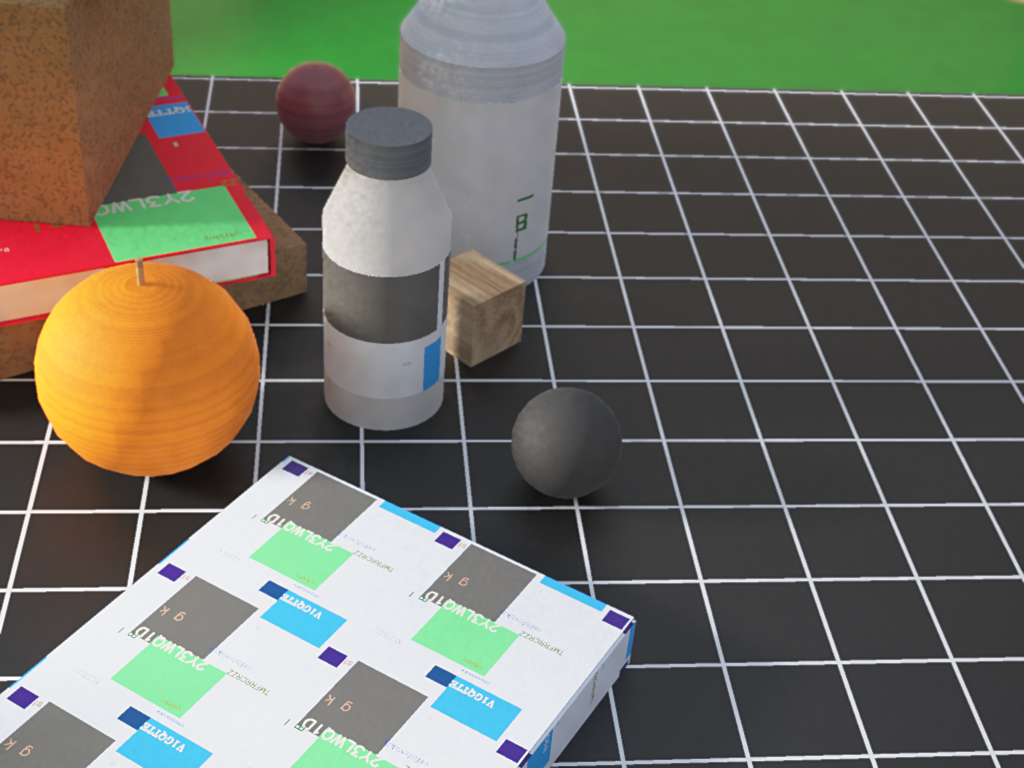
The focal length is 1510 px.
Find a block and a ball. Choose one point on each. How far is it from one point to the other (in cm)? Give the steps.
Block: at (482, 308), depth ≈ 59.5 cm
Ball: at (315, 102), depth ≈ 72.4 cm
Difference across the image ≈ 13.4 cm
Depth difference = 72.4 − 59.5 = 12.9 cm
Distance = √(difference across the image² + depth difference²) = √(13.4² + 12.9²) = 18.6 cm
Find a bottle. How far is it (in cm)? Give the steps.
Location: (386, 275)
Opposite edges: (387, 107), (387, 429)
Apparent size = 429 − 107 = 322 px
True size ≈ 12.1 cm
Depth = focal length × true size / apparent size = 1510 × 12.1 / 322 = 56.7 cm
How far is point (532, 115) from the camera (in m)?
0.608
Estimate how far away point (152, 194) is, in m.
0.615
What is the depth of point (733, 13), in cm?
282.9
